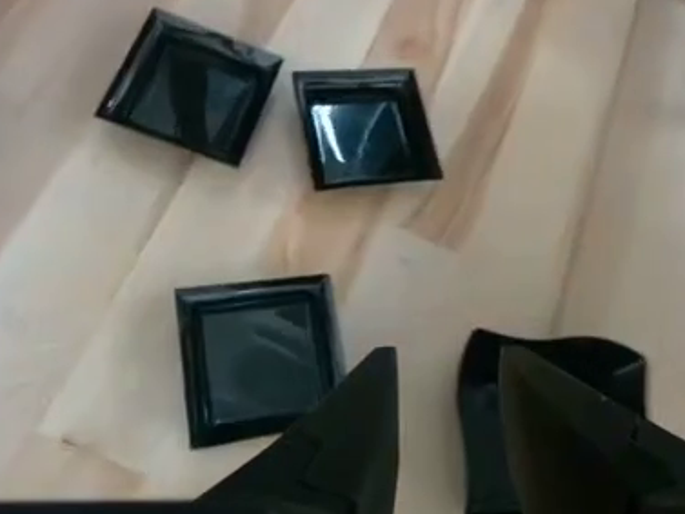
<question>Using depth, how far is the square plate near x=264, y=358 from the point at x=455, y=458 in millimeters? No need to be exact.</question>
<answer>93 millimetres</answer>
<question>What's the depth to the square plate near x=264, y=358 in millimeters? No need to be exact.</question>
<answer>Estimated at 244 millimetres.</answer>
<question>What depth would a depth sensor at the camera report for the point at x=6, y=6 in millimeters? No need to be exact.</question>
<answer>Estimated at 284 millimetres.</answer>
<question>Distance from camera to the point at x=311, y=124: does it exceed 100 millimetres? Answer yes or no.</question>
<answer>yes</answer>
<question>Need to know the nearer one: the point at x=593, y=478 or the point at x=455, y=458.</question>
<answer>I'd say the point at x=593, y=478.</answer>
